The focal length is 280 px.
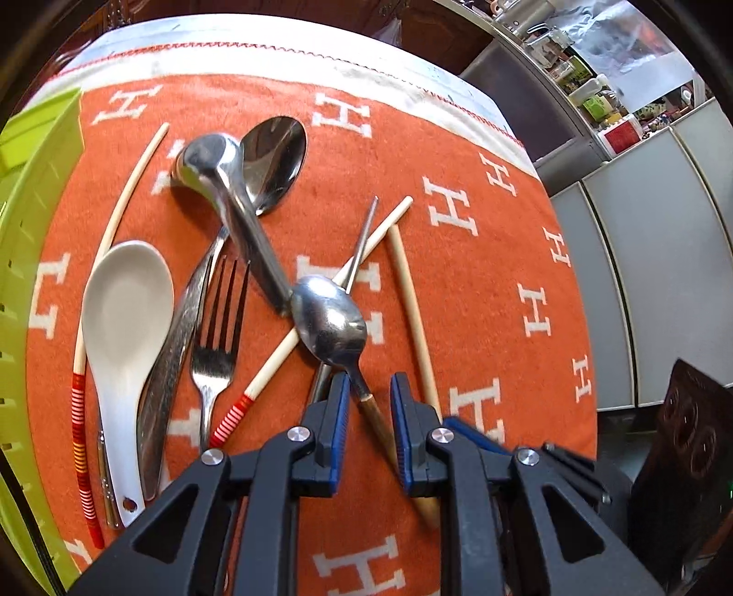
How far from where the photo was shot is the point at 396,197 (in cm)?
17.4

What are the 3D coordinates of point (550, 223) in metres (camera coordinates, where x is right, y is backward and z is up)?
(0.229, -0.280, 0.109)

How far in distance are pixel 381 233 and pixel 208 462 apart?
13.8 cm

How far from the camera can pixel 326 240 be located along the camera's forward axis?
5.67 inches

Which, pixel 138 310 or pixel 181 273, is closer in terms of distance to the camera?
pixel 138 310

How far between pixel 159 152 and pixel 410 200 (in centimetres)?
16.3

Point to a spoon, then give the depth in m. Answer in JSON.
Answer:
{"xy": [331, 323], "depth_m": 0.115}

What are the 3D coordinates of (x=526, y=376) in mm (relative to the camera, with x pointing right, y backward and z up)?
(123, -186, -50)

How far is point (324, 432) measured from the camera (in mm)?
80

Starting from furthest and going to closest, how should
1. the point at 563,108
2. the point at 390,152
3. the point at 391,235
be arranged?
the point at 563,108 → the point at 390,152 → the point at 391,235

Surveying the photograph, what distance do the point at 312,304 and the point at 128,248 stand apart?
0.266 feet

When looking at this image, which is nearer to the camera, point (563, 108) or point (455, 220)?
point (455, 220)

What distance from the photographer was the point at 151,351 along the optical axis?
0.091m

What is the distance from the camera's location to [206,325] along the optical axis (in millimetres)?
107

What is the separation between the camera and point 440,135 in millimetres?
223

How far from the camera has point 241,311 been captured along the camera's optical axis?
4.60 inches

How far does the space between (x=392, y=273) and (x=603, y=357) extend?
0.608m

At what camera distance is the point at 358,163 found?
16.8cm
